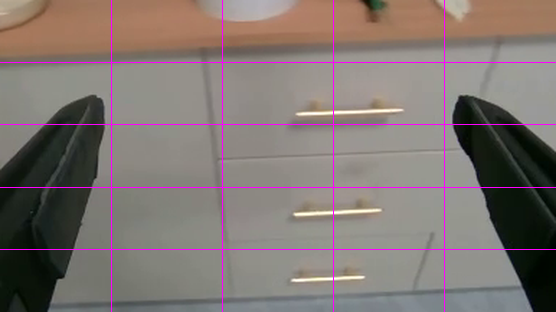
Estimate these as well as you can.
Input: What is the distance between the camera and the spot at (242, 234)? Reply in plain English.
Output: From the viewpoint of this photo, the spot at (242, 234) is 91.3 centimeters away.
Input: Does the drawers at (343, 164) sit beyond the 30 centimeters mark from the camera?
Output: yes
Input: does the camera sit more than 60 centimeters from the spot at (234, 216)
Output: yes
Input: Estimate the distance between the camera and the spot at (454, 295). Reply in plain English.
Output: The spot at (454, 295) has a depth from the camera of 117.5 centimeters.
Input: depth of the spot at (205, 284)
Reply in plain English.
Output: The camera sees the spot at (205, 284) at a depth of 104.0 centimeters.
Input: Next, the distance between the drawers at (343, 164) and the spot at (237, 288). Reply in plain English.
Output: Straight-line distance, the drawers at (343, 164) to the spot at (237, 288): 44.3 centimeters.
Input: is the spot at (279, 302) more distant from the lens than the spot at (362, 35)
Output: yes
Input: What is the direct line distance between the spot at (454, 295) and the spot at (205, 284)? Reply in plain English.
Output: The estimated distance from the spot at (205, 284) to the spot at (454, 295) is 59.5 centimeters.
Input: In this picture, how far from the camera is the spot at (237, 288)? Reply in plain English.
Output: The camera depth at the spot at (237, 288) is 106.5 centimeters.
